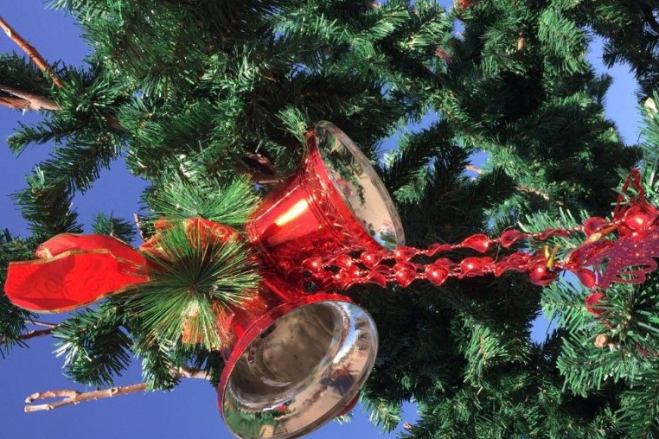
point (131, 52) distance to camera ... 56.3 cm
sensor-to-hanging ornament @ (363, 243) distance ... 56.2 cm
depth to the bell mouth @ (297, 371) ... 59.6 cm
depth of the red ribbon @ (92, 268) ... 53.0 cm
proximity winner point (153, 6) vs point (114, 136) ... Point (153, 6)
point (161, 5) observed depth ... 56.6 cm
